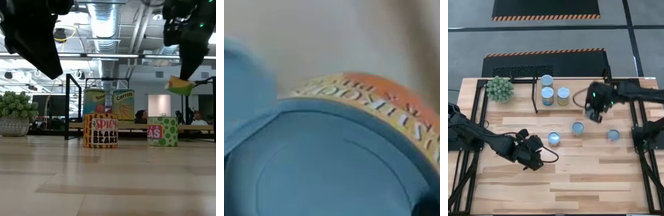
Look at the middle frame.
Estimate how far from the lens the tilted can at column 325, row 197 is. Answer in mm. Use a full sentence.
From the lens, the tilted can at column 325, row 197 is about 112 millimeters away.

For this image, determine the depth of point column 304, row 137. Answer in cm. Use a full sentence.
The depth of point column 304, row 137 is 11 centimeters.

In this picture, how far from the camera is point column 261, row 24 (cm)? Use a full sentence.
The distance between the lens and point column 261, row 24 is 27 centimeters.

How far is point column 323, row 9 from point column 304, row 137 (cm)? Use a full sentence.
The segment joining point column 323, row 9 and point column 304, row 137 has a length of 18 centimeters.

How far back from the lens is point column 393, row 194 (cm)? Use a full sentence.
Measured from the camera, point column 393, row 194 is 11 centimeters away.

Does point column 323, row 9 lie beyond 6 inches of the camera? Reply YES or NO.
YES

